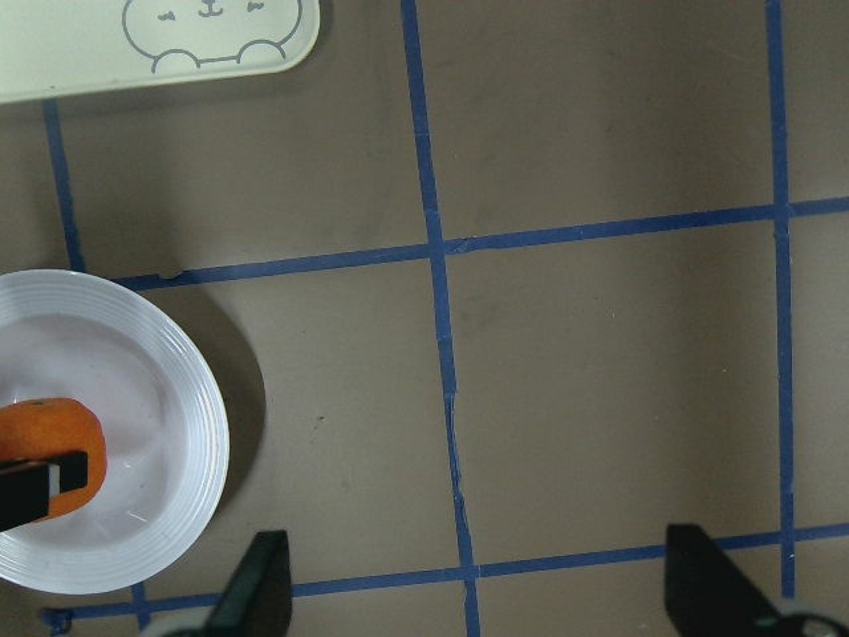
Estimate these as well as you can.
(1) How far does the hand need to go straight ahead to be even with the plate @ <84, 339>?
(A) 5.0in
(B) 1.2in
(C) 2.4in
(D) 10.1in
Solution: (D)
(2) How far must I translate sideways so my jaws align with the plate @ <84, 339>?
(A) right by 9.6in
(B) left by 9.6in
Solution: (B)
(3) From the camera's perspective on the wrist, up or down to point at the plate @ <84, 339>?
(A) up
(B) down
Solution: (A)
